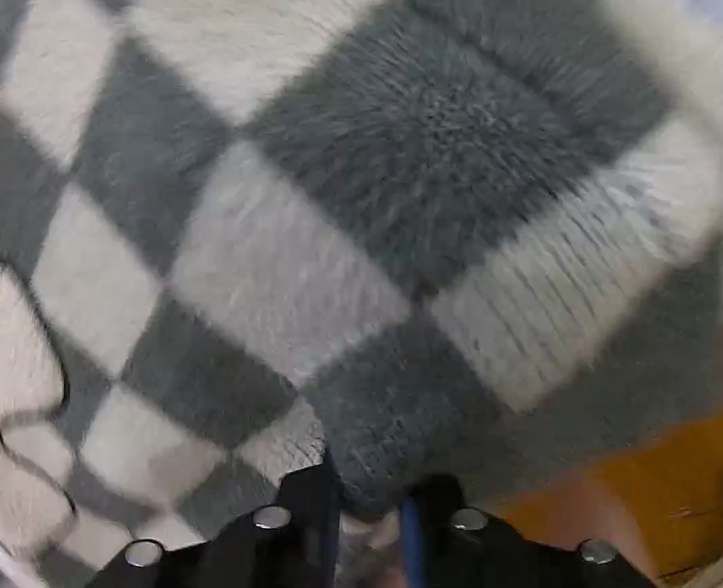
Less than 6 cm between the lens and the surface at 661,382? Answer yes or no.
no
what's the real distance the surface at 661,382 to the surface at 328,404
about 9.6 cm
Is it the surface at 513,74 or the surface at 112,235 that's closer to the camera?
the surface at 513,74
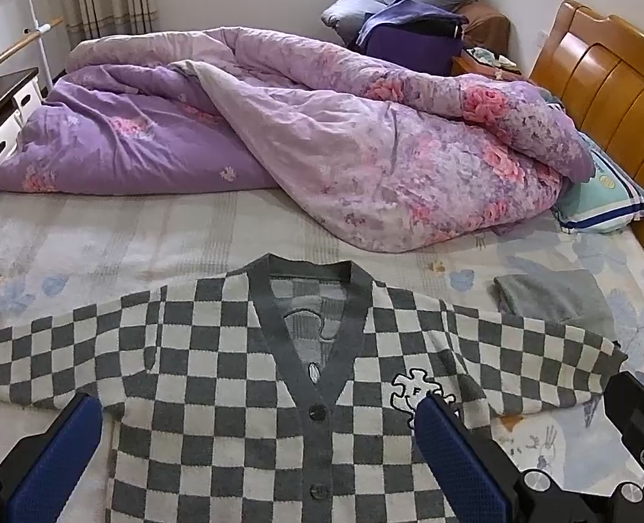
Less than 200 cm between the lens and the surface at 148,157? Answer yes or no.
yes
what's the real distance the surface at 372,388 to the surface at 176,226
about 51.9 cm
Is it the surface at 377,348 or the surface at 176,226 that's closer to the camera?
the surface at 377,348
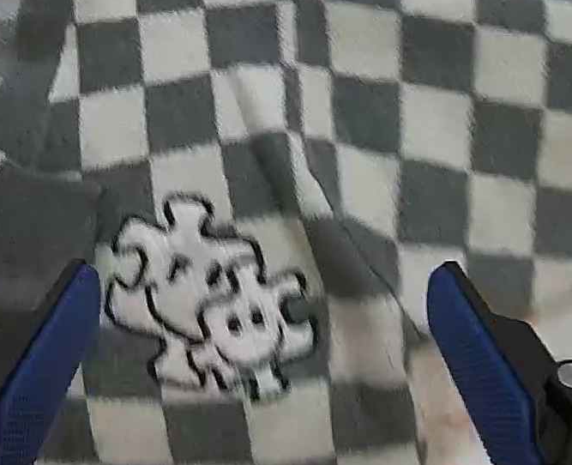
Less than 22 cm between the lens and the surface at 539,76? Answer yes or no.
no
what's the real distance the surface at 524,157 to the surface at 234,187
about 17.7 cm
